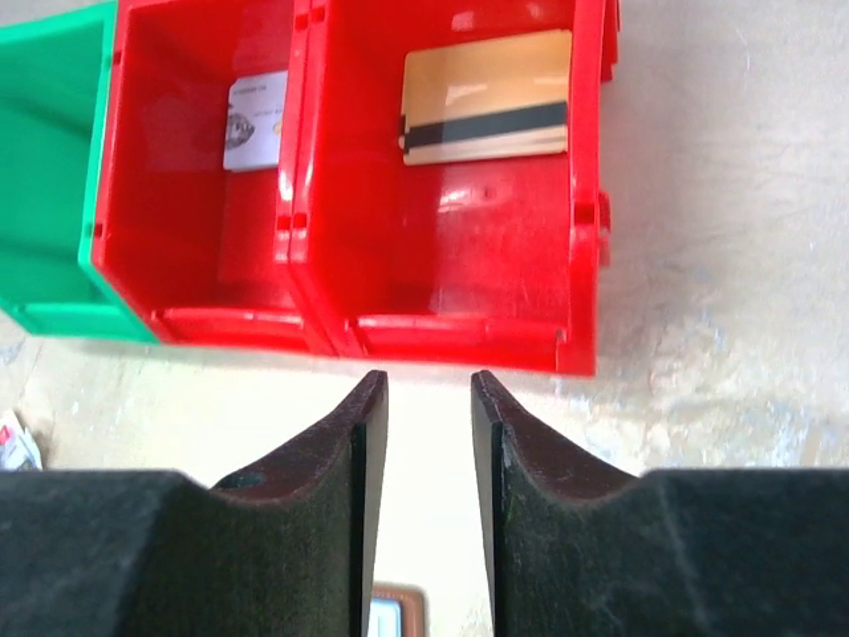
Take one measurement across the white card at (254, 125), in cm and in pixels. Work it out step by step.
Actual size ~ 5.7 cm
Edge pixels: (250, 169), (259, 76)
Size in the image = sqrt((259 - 250)**2 + (169 - 76)**2) = 93 px
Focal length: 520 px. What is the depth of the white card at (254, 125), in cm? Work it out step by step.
Depth = focal length * actual size / size in the image = 520 * 5.7 / 93 = 31.9 cm
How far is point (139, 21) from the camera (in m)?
0.263
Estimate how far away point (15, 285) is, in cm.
32.6
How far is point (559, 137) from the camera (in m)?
0.250
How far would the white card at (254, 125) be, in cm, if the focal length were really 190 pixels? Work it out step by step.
Depth = focal length * actual size / size in the image = 190 * 5.7 / 93 = 11.6 cm
